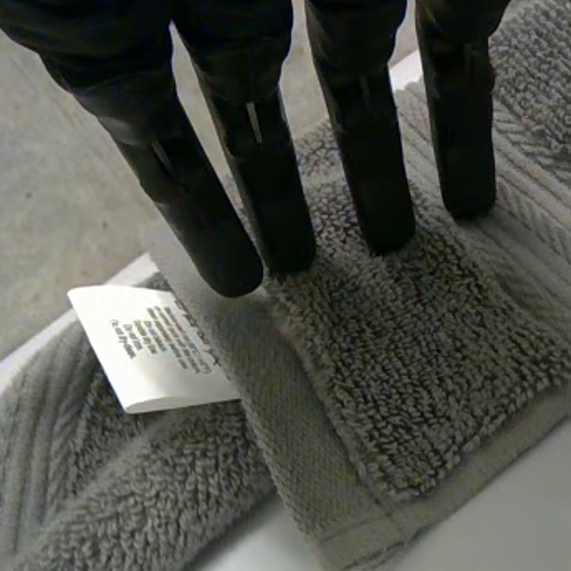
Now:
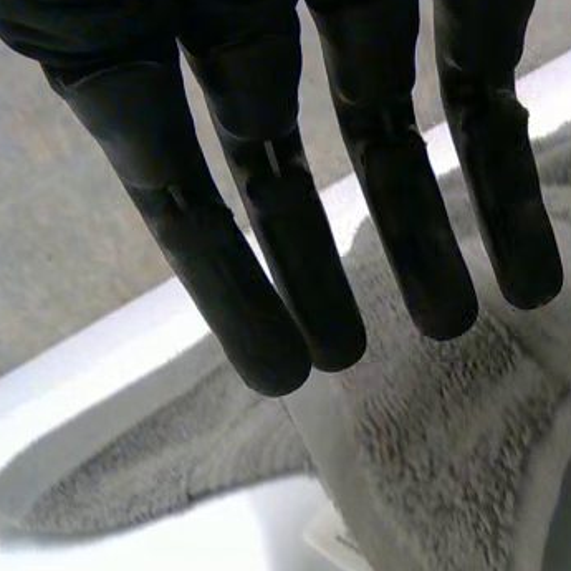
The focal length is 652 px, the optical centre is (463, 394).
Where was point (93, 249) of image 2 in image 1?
out of view
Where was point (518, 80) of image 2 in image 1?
hidden
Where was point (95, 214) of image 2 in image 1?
out of view
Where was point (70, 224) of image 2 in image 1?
out of view
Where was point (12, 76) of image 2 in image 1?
out of view
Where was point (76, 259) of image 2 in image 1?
out of view
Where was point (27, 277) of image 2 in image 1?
out of view
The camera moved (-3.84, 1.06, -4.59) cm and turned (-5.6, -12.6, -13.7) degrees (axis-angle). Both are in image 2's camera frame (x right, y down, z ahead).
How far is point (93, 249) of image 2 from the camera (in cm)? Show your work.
In image 1: out of view, so can't triangulate
Depth ≈ 58.2 cm
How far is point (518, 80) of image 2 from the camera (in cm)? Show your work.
In image 1: hidden, so can't triangulate
Depth ≈ 68.4 cm
